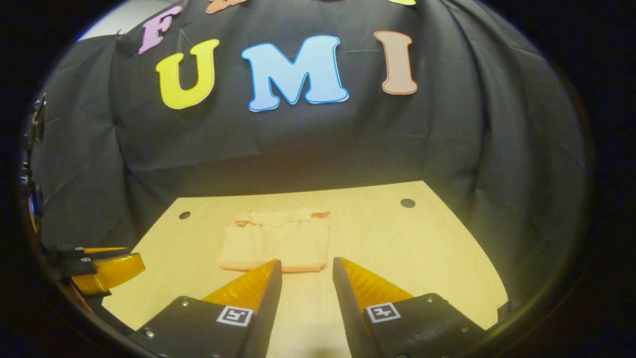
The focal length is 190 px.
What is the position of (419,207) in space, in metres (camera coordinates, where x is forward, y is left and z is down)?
(0.565, -0.345, 0.109)

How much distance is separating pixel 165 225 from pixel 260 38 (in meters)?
0.881

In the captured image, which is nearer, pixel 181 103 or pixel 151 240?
pixel 151 240

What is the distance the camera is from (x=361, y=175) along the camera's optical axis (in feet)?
2.387

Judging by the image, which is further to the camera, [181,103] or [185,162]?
[185,162]

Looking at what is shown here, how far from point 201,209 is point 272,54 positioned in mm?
719

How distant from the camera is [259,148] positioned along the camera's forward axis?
66.4 cm

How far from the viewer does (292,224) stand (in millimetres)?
550

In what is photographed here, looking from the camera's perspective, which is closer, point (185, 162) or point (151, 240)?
point (151, 240)

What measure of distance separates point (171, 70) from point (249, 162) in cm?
59.1

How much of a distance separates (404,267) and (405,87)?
0.643 metres

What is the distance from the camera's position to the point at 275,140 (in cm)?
65.4

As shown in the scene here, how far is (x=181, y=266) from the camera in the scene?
1.197 feet

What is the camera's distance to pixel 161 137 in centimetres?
59.7

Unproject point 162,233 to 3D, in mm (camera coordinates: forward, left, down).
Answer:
(489, 564, 228)

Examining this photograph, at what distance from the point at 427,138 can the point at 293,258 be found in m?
0.675

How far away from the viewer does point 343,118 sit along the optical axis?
24.47 inches

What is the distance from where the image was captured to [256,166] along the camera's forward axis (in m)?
0.698

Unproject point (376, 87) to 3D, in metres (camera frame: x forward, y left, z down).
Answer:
(0.567, -0.208, -0.359)

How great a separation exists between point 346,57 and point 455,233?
0.718m

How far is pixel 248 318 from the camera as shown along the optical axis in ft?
0.197
